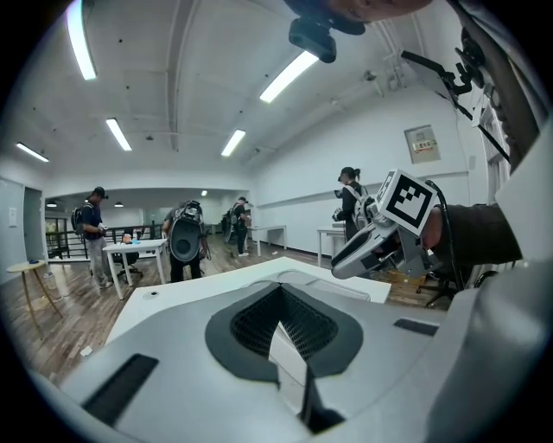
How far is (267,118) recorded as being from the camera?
2611 millimetres

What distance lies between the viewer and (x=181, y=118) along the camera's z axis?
84.17 inches

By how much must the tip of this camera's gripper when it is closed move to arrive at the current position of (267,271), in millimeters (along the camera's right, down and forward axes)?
(-61, 202, 488)

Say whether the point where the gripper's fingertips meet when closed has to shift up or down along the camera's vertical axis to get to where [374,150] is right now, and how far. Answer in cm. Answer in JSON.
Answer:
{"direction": "up", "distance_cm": 117.4}

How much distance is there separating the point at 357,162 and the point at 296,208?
1796 mm

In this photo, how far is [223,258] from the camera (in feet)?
10.49

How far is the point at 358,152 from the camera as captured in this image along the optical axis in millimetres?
1969

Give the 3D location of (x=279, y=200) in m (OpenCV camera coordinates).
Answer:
(0.033, -0.523, 3.782)

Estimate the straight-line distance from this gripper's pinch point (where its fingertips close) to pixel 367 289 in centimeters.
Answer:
41.4

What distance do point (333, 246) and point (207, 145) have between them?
4.45 m

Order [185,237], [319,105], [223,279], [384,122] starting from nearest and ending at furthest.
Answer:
1. [223,279]
2. [185,237]
3. [384,122]
4. [319,105]

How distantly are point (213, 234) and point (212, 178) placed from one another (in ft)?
9.14

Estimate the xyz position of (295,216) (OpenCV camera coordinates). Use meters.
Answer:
(0.443, -0.038, 3.443)

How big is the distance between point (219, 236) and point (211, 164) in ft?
10.65

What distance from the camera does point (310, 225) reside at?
10.080ft

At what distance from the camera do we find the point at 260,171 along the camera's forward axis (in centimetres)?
445.3

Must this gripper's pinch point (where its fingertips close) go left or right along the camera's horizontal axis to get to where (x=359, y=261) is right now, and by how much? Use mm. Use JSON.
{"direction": "right", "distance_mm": 114}

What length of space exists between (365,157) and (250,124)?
267.6 centimetres

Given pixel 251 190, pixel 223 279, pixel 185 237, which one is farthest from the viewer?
pixel 251 190

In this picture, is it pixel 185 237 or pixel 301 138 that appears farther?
pixel 301 138

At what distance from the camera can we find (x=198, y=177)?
3707 mm

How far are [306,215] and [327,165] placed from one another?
1244 mm

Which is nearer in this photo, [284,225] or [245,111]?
[245,111]

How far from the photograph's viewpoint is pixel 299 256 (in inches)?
121.58

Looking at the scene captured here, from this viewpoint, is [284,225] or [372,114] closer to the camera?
[372,114]

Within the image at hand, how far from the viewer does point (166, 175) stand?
3.10m

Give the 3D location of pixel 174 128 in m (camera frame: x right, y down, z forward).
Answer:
(-2.566, -2.227, 2.339)
